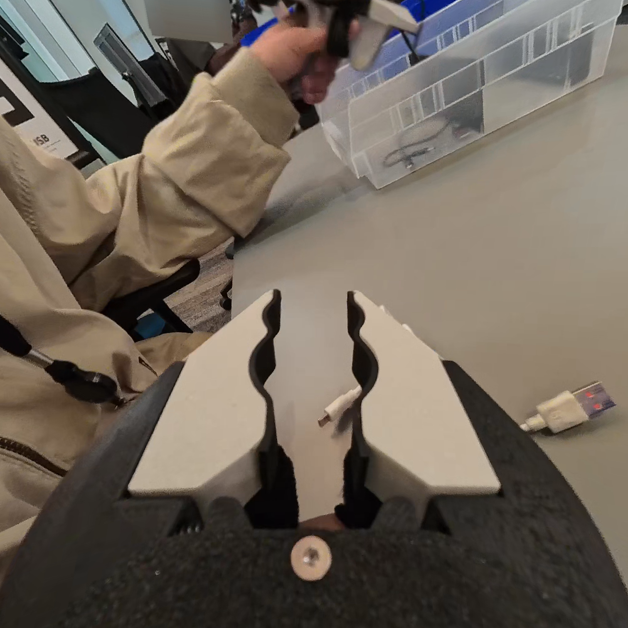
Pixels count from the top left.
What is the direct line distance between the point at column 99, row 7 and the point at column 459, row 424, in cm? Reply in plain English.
Between the point at column 99, row 7 and the point at column 459, row 424, the distance is 571.2 centimeters.

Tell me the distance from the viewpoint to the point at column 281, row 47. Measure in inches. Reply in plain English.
In camera coordinates, the point at column 281, row 47 has a depth of 14.3 inches.

